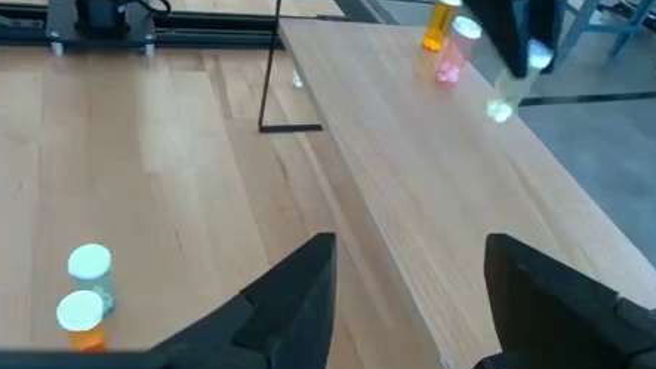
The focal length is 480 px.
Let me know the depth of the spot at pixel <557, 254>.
Depth: 0.320 m.
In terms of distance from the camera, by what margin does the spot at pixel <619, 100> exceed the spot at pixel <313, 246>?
2.819 m behind.
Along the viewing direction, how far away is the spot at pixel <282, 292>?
Looks like 0.078 m.
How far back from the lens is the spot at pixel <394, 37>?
It's roughly 0.519 m from the lens.
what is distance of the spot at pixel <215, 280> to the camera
Estimated at 0.427 m.
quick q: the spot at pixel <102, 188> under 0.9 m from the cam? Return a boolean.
true
